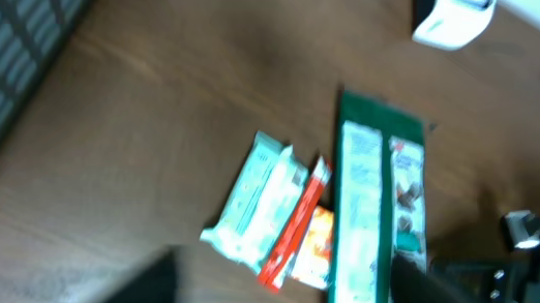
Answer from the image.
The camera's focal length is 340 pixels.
### How far is the point at [425, 219] away from the point at [312, 184]?
(A) 0.082 meters
(B) 0.119 meters
(C) 0.173 meters
(C) 0.173 meters

### From where this photo was taken, how far away is the point at [429, 171]?
(A) 0.438 meters
(B) 0.662 meters
(A) 0.438 meters

### Judging by depth only, is the point at [39, 46] nearer to the viewer than the point at [269, 251]?
(A) Yes
(B) No
(A) Yes

### Please report the distance between the lens and the point at [330, 163].
(A) 0.393 meters
(B) 0.154 meters
(C) 0.626 meters
(D) 0.246 meters
(A) 0.393 meters

### In this picture, how far from the camera is the point at [58, 126]?
(A) 0.695 meters
(B) 0.322 meters
(C) 1.500 meters
(D) 0.149 meters
(B) 0.322 meters

### What's the depth of the point at [425, 219] in this frame?
(A) 3.778 meters
(B) 0.880 meters
(C) 0.424 meters
(D) 1.823 meters
(C) 0.424 meters

### So how far away from us is the point at [312, 184] in this picture?
(A) 0.247 meters
(B) 0.364 meters
(B) 0.364 meters

